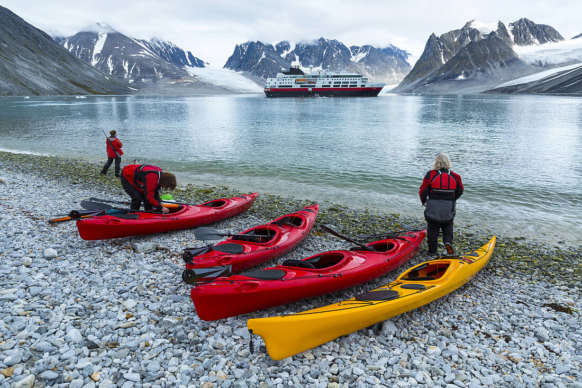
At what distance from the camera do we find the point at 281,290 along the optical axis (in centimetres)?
531

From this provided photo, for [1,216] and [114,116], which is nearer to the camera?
[1,216]

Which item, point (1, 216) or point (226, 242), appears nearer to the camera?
point (226, 242)

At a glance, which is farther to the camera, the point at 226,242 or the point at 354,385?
the point at 226,242

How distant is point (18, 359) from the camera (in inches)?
152

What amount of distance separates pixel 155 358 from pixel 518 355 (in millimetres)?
5036

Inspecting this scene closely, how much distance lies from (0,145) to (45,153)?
620cm

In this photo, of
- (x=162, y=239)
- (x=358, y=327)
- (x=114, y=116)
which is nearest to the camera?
(x=358, y=327)

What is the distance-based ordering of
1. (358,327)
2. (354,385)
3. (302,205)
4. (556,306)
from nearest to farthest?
1. (354,385)
2. (358,327)
3. (556,306)
4. (302,205)

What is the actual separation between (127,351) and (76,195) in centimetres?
952

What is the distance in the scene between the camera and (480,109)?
6222 cm

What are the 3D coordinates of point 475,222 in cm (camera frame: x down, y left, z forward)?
(95, -624, 1075)

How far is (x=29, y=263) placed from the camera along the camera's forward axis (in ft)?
20.1

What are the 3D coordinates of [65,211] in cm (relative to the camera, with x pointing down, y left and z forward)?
(52, 676, 955)

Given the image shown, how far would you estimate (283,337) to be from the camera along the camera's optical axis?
422 cm

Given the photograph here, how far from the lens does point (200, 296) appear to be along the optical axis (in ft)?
15.9

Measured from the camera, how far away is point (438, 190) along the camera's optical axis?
274 inches

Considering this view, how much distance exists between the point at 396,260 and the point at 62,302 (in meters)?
6.22

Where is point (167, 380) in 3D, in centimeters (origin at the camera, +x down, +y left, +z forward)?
(225, 150, 385)

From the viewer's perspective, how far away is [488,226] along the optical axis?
1038 cm

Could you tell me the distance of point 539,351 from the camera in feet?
15.0

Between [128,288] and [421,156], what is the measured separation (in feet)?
64.7

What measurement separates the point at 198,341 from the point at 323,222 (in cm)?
610
